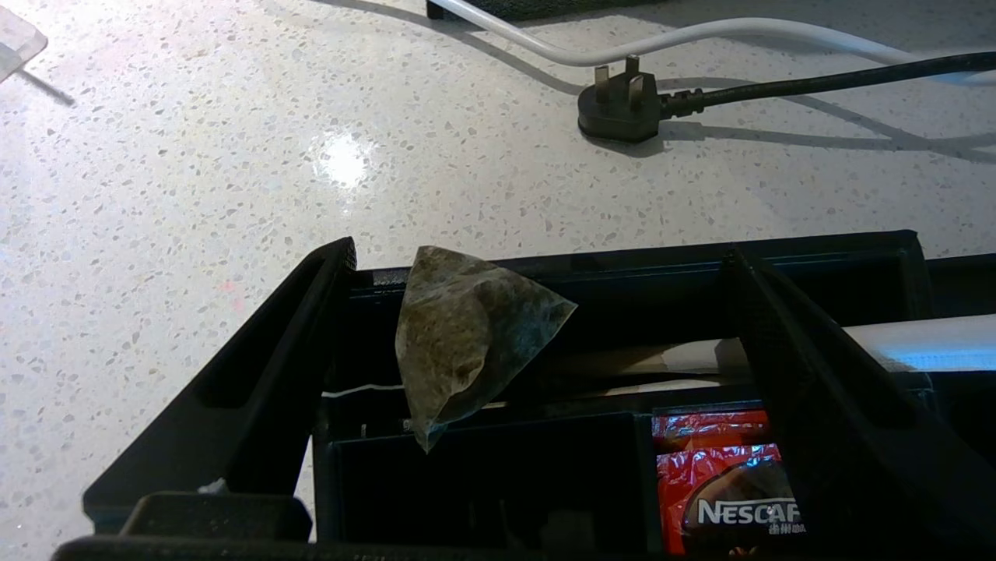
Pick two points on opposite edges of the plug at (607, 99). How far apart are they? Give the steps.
Real span ~ 3.5 cm
Edge pixels: (578, 99), (658, 99)
Span in pixels = 658 - 578 = 80 px
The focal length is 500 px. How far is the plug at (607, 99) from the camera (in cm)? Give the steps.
Depth = focal length * real span / span in pixels = 500 * 3.5 / 80 = 21.9 cm
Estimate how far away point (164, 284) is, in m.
0.211
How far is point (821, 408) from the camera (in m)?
0.082
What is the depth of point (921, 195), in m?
0.232
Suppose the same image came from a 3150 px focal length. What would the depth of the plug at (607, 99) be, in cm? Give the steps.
Depth = focal length * real span / span in pixels = 3150 * 3.5 / 80 = 137.8 cm
